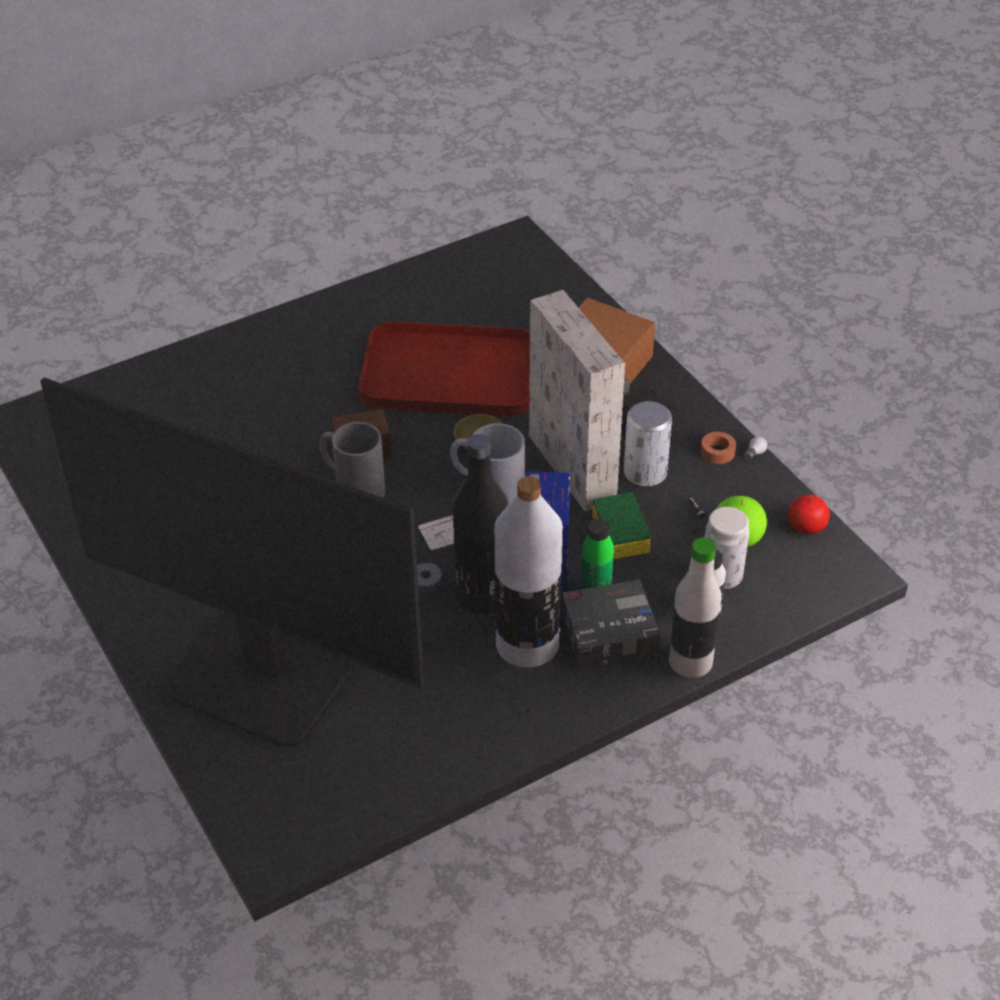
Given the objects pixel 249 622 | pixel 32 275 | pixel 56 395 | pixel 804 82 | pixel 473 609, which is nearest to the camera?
pixel 56 395

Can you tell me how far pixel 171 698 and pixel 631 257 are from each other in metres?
2.12

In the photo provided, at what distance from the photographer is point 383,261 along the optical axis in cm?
407.8

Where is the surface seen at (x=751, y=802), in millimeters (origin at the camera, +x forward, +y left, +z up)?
(2977, -441, -530)

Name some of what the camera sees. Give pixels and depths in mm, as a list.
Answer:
- can (647, 443): 2521 mm
- box (610, 624): 2340 mm

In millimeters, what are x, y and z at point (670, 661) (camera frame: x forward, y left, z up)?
(2339, -235, -222)

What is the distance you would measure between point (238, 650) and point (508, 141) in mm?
2408

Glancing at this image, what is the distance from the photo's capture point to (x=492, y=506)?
89.55 inches

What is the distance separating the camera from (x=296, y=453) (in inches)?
104.20

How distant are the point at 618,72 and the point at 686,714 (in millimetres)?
2211

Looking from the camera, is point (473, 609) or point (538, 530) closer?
point (538, 530)

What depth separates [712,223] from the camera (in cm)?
417.8

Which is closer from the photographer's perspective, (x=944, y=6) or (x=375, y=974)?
(x=375, y=974)

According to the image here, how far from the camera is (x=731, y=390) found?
147.34 inches

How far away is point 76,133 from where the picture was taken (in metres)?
4.43

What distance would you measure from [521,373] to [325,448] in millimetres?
383

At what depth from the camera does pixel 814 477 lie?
3.55m

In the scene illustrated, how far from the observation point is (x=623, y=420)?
2660 mm
